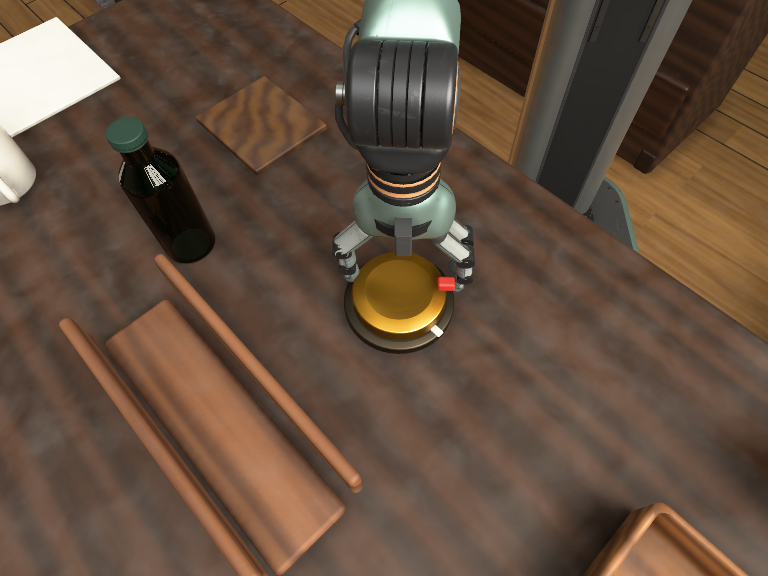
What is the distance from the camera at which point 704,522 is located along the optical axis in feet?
1.56

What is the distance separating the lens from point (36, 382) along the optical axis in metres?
0.55

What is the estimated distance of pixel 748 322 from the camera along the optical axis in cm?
143.5

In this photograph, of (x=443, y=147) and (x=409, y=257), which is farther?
(x=409, y=257)

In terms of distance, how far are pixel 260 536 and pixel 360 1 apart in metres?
2.20

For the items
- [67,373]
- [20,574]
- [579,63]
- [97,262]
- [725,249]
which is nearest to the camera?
[20,574]

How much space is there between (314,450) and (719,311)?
0.45m

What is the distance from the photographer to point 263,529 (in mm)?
466

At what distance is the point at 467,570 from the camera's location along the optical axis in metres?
0.46

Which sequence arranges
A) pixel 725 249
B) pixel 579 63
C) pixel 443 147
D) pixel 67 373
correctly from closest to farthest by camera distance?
1. pixel 443 147
2. pixel 67 373
3. pixel 579 63
4. pixel 725 249

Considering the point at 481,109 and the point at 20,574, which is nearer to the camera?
the point at 20,574

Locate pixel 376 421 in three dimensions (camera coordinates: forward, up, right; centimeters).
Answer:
(52.6, -13.1, -0.7)

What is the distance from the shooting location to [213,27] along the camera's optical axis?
841mm

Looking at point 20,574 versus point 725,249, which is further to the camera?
point 725,249

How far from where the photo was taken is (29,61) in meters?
0.80

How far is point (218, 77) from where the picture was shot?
30.81 inches

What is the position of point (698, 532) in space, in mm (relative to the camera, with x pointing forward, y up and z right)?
(428, -195, 251)

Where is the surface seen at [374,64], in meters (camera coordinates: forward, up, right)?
(0.335, 0.140, -0.006)

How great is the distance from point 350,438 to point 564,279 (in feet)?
0.96

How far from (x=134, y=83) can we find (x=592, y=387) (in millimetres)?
738

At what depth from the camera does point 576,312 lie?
0.58 metres

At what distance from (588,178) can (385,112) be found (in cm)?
95.7

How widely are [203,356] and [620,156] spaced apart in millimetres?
1589
